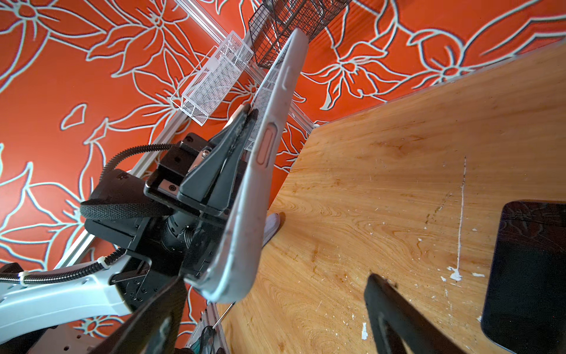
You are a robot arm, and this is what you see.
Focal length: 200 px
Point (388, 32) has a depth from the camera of 17.4 inches.
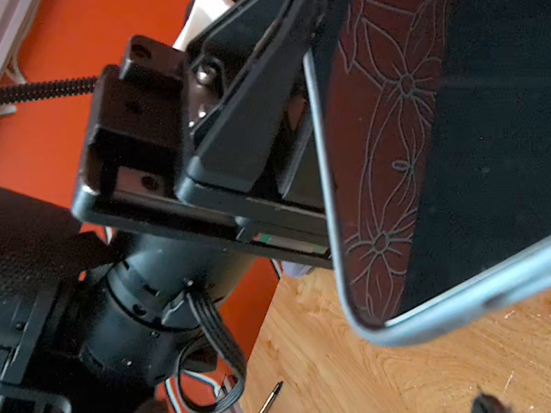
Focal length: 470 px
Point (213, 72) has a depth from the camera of 6.4 inches.
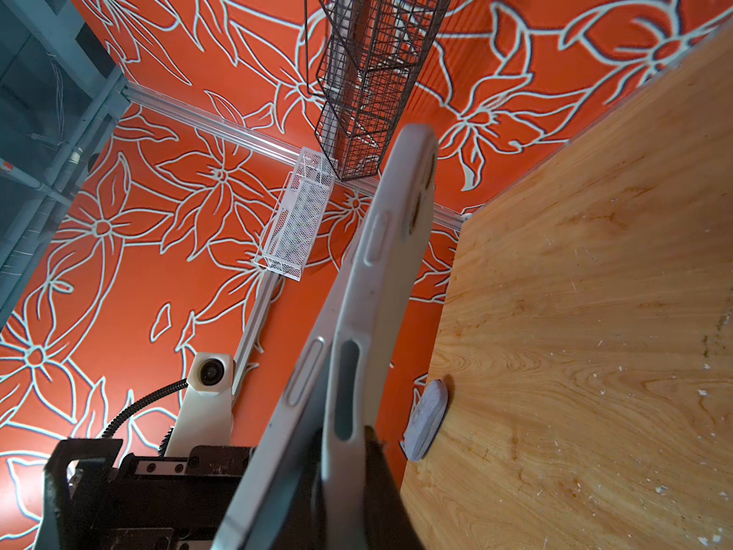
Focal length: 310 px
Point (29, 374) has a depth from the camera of 24.3 inches.
